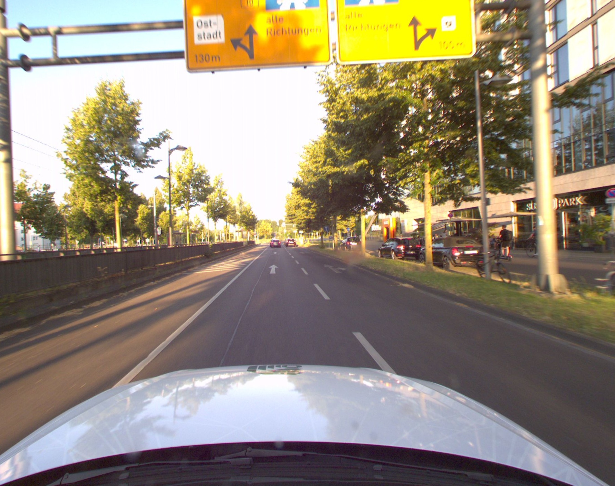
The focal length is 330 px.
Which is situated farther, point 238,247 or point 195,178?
point 238,247

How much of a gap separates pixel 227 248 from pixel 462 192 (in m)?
26.1

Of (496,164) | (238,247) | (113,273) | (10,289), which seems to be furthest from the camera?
(238,247)

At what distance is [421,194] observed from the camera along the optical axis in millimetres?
13799

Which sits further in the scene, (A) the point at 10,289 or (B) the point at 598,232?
(B) the point at 598,232

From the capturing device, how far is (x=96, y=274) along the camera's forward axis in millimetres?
9499

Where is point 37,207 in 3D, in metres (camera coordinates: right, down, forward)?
(-18.51, -2.38, 20.87)

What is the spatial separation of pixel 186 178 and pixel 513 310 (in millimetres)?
20938

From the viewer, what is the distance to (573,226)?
71.9ft

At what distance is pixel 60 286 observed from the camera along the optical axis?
7.77m

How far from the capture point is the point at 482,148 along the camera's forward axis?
13310 millimetres

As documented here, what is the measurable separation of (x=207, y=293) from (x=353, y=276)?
6.69 m

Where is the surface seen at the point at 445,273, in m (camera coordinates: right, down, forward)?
(5.15, 1.13, 13.48)

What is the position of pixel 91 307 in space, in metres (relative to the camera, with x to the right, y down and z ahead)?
(-5.36, 1.58, 7.74)

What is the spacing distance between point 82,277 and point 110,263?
167 centimetres

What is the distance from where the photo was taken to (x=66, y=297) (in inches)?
306

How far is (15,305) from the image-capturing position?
610cm

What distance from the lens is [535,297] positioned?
7749mm

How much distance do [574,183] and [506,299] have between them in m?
20.2

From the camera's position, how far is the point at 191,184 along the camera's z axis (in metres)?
21.3

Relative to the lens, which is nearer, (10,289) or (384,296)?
(10,289)

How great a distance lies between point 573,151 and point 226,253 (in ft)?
92.2

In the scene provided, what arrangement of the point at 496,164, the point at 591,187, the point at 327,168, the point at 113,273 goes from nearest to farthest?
the point at 113,273 < the point at 496,164 < the point at 327,168 < the point at 591,187
